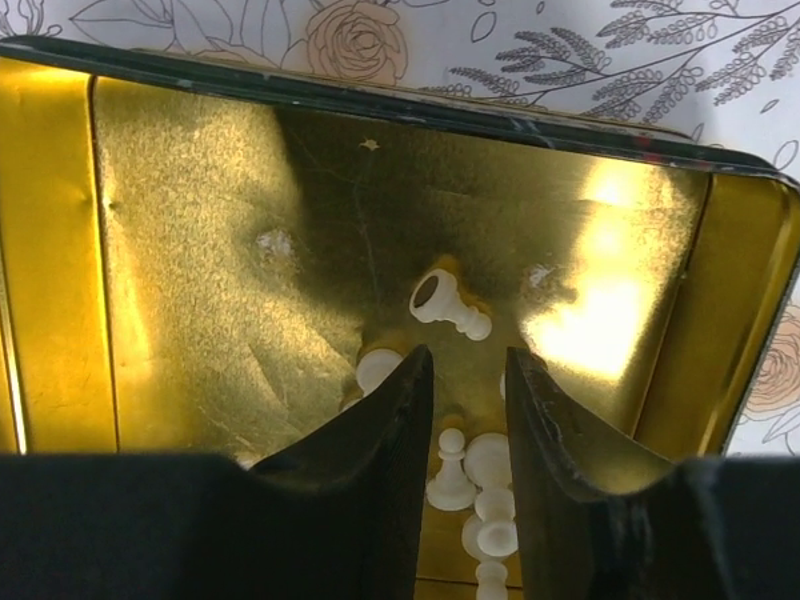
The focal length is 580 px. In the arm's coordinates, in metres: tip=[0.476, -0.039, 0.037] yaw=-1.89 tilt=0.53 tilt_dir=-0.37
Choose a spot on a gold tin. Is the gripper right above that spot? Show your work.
Gold tin: at (207, 214)
Spot straight below the gripper: (468, 321)
Error right in the picture ~ -0.074 m
Error up in the picture ~ 0.032 m
Picture right, in the arm's axes = (cos(yaw), sin(yaw)) = (cos(-1.89), sin(-1.89)) = (-0.314, -0.949)
Picture up, in the arm's axes = (-sin(yaw), cos(yaw)) = (0.949, -0.314)
Move = error right * picture right + error up * picture up = -0.074 * (-0.314, -0.949) + 0.032 * (0.949, -0.314) = (0.054, 0.060) m
Goal = tip + move = (0.476, -0.039) + (0.054, 0.060) = (0.530, 0.021) m
Distance to move = sqrt(0.054**2 + 0.060**2) = 0.081 m
Lined up (within 0.02 m)? 0.081 >= 0.02, so no
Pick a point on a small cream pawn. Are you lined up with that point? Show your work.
Small cream pawn: at (434, 300)
Spot straight below the gripper: (468, 321)
Error right in the picture ~ -0.010 m
Error up in the picture ~ 0.008 m
Picture right, in the arm's axes = (cos(yaw), sin(yaw)) = (cos(-1.89), sin(-1.89)) = (-0.314, -0.949)
Picture up, in the arm's axes = (-sin(yaw), cos(yaw)) = (0.949, -0.314)
Move = error right * picture right + error up * picture up = -0.010 * (-0.314, -0.949) + 0.008 * (0.949, -0.314) = (0.011, 0.007) m
Goal = tip + move = (0.476, -0.039) + (0.011, 0.007) = (0.487, -0.032) m
Distance to move = sqrt(0.011**2 + 0.007**2) = 0.013 m
Lined up (within 0.02 m)? 0.013 < 0.02, so yes
